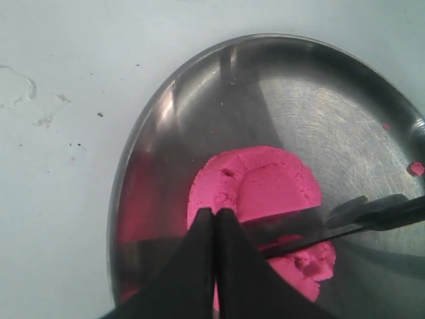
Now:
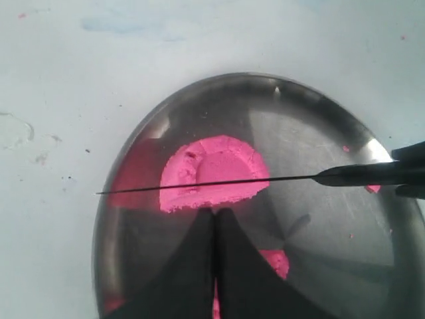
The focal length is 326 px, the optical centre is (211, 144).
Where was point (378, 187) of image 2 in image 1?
[422, 170]
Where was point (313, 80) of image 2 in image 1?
[351, 49]
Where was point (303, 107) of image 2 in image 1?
[343, 77]
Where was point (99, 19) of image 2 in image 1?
out of view
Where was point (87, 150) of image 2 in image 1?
[99, 114]
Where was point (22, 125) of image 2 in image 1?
[23, 80]
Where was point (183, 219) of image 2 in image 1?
hidden
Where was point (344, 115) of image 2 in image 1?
[387, 88]
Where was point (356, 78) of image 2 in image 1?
[396, 50]
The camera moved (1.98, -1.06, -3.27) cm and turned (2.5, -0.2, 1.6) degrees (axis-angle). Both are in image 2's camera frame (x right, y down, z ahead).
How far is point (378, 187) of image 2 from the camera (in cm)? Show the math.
In image 1: (422, 170)
Lens distortion: small
With the camera's turn undone = (422, 170) rotated by (-2.5, 0.2, -1.6) degrees = (425, 178)
Shift in x = 425 - 378 = 47 px
Pixels from centre = 425 - 211 = 214 px
Depth = (focal length * move right - pixels from centre * move ahead) / shift = (326 * 1.98 - 214 * (-3.27)) / 47 = (645.48 - (-699.78)) / 47 = 1345.26 / 47 = 28.6 cm
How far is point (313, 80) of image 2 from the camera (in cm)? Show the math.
In image 1: (351, 49)
Lens distortion: small
With the camera's turn undone = (351, 49) rotated by (-2.5, 0.2, -1.6) degrees = (348, 60)
Shift in x = 348 - 313 = 35 px
Pixels from centre = 348 - 211 = 137 px
Depth = (focal length * move right - pixels from centre * move ahead) / shift = (326 * 1.98 - 137 * (-3.27)) / 35 = (645.48 - (-447.99)) / 35 = 1093.47 / 35 = 31.2 cm
